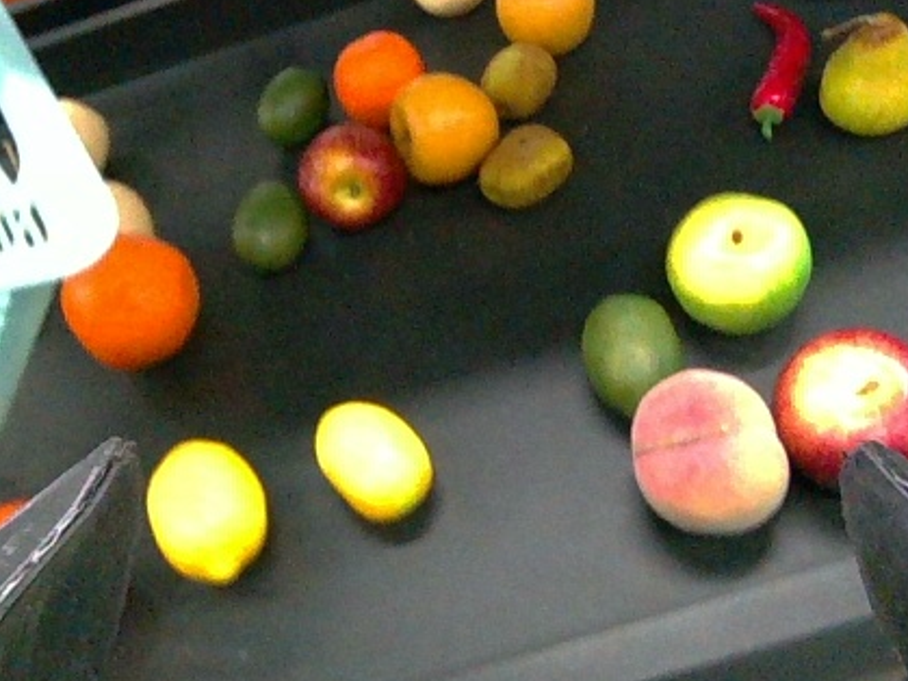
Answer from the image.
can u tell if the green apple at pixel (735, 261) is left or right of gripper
right
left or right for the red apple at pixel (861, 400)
right
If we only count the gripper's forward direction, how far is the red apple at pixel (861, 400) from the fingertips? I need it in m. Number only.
0.257
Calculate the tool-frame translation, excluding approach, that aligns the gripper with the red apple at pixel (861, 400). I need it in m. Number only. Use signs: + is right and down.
[0.208, 0.190]
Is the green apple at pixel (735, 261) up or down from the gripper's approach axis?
down
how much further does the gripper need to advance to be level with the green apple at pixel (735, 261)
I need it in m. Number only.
0.356
